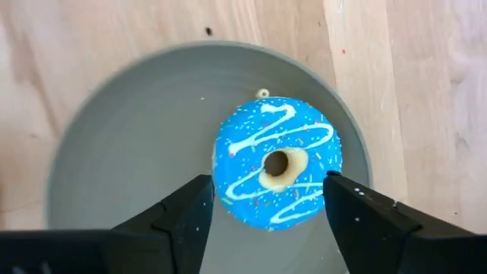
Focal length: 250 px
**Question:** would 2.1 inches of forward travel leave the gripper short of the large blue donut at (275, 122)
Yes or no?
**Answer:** No.

